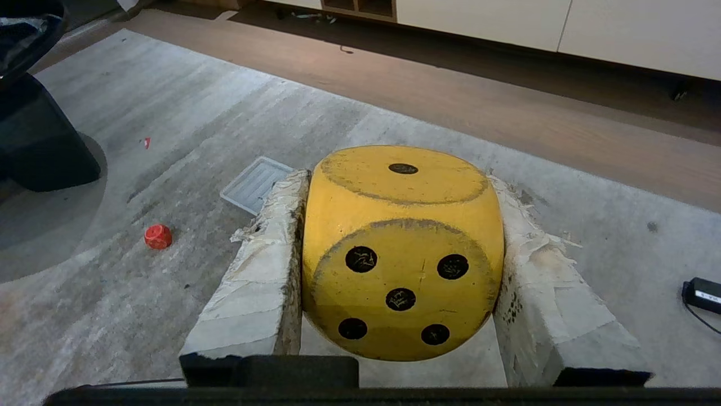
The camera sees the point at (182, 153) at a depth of 121.0 centimetres.
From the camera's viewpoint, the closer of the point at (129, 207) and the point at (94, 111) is the point at (129, 207).
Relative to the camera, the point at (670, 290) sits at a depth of 73.5 centimetres.
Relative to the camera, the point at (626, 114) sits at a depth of 107.6 centimetres.
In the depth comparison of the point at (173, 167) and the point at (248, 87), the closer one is the point at (173, 167).
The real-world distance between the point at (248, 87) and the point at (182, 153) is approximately 40.1 centimetres.
